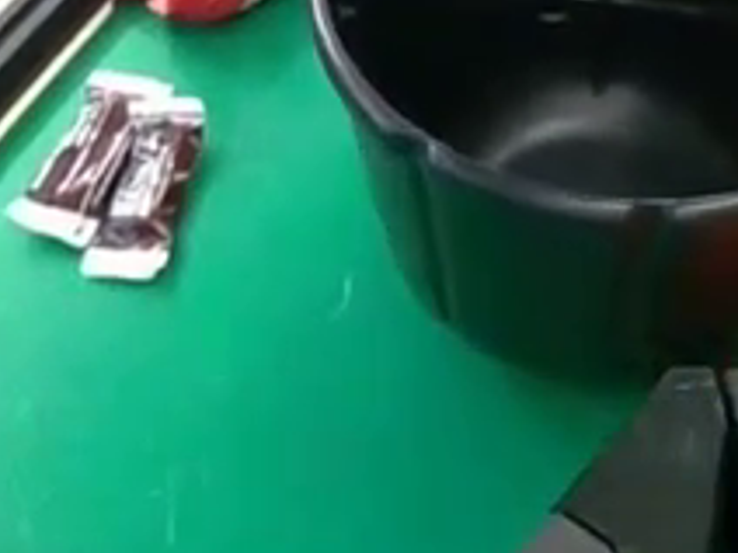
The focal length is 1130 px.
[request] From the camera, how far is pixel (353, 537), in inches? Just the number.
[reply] 14.9
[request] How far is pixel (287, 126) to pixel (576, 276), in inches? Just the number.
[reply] 8.1
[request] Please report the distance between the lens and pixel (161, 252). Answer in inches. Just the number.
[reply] 17.6
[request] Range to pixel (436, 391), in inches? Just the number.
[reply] 15.8
